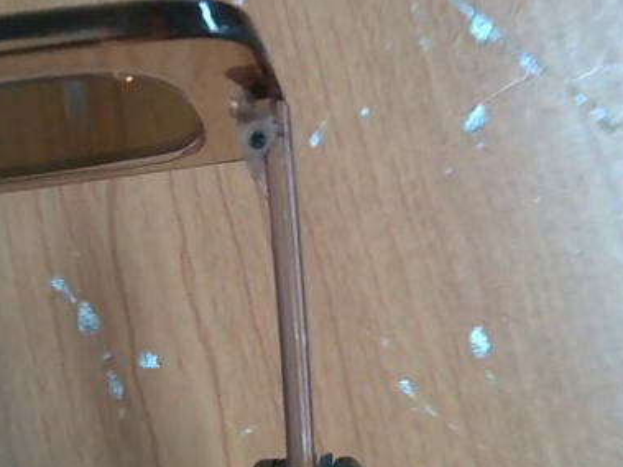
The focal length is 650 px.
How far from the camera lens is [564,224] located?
140mm

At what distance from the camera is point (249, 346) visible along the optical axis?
0.452 ft

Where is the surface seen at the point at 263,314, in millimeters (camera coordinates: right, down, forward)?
(-10, 18, 139)

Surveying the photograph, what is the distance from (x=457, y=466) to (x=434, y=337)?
0.089ft

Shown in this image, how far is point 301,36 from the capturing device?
14.8 cm

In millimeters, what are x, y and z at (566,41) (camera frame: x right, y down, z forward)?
(57, -43, 146)

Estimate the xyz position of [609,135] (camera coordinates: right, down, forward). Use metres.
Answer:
(0.065, -0.021, 0.143)

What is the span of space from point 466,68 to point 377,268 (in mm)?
49

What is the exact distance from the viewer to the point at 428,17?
148 mm

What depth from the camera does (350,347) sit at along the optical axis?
13.7 cm

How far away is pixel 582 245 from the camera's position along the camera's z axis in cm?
13.9

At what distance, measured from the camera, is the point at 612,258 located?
13.9 cm

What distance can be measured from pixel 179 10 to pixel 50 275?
0.318 ft

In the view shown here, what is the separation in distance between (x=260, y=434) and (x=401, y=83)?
0.083 meters

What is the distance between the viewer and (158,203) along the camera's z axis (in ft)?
0.468

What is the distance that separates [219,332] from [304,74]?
60 mm

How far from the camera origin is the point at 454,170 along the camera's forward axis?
142mm

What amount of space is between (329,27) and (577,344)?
0.088 m
